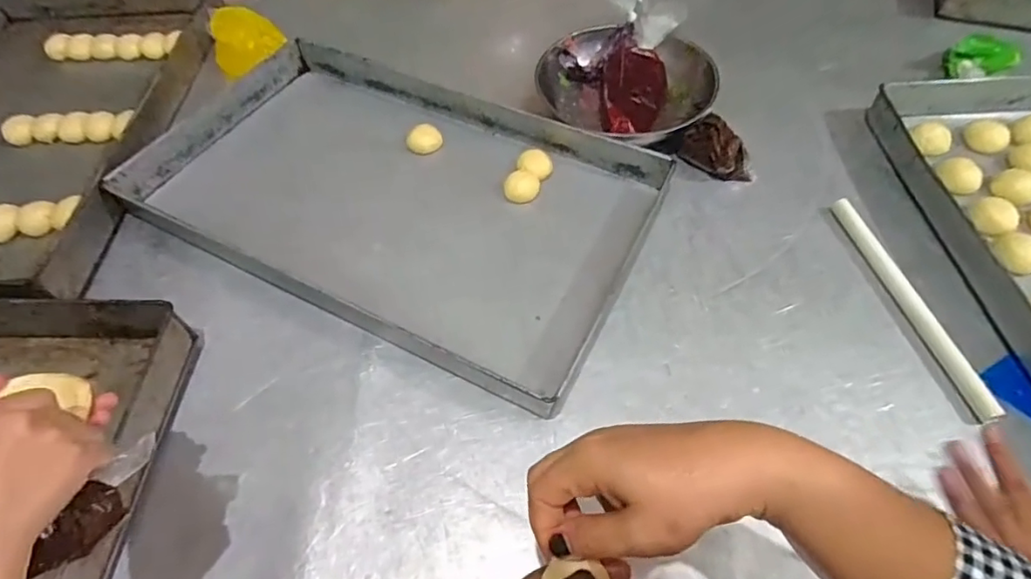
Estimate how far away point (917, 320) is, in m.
0.59
